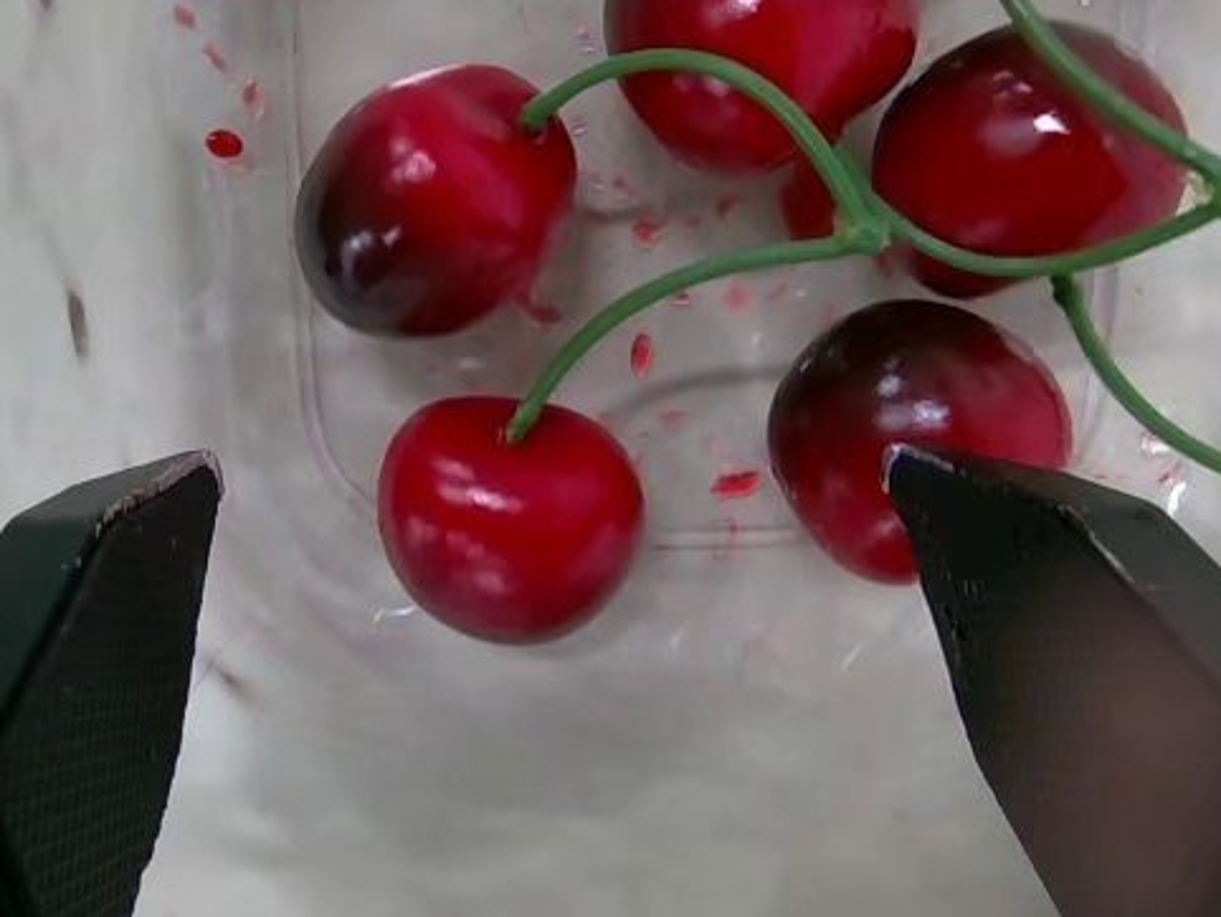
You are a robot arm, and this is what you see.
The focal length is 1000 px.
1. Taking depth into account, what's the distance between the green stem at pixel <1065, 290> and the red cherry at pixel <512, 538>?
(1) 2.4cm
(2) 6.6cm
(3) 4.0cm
2
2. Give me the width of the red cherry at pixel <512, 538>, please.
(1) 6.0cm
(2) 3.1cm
2
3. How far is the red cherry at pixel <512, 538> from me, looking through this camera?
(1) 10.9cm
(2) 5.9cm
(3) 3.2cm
1
